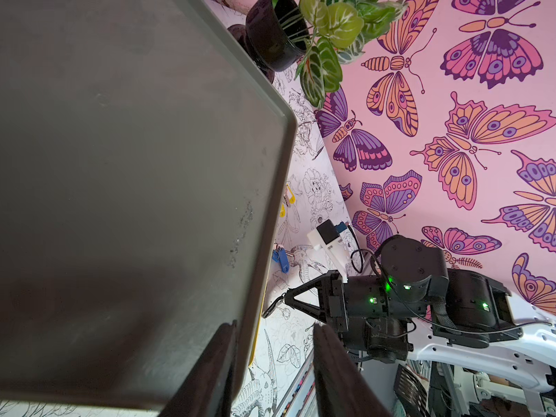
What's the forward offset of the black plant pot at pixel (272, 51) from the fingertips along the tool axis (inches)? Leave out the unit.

13.1

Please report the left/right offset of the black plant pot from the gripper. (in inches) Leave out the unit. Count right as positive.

-0.3

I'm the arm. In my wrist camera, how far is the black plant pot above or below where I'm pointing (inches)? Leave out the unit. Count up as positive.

+4.8

